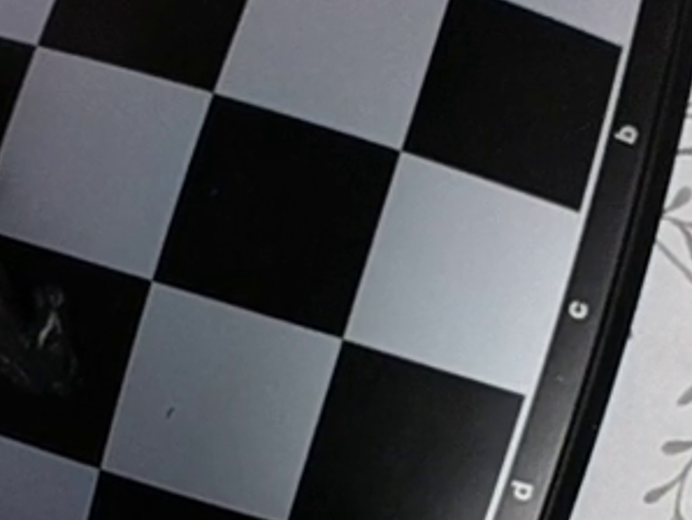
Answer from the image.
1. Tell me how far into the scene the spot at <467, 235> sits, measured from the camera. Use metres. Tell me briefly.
Looks like 0.127 metres.
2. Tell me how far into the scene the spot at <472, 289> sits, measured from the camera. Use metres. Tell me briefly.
Looks like 0.126 metres.
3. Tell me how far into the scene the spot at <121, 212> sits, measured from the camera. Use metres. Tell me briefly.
Looks like 0.123 metres.
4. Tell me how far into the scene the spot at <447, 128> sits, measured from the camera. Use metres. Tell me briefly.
Looks like 0.127 metres.
